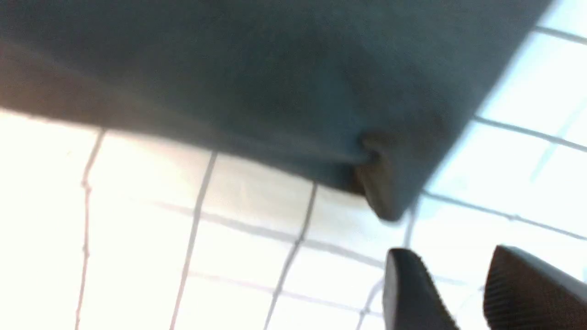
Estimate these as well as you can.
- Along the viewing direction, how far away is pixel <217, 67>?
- 0.168m, roughly.
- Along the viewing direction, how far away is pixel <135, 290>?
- Roughly 0.209m.
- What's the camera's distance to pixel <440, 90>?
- Roughly 0.173m from the viewpoint.
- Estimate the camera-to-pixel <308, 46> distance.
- About 0.166m from the camera.
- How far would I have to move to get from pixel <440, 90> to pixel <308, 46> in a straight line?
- That's roughly 0.057m.
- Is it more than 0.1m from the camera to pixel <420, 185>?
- yes
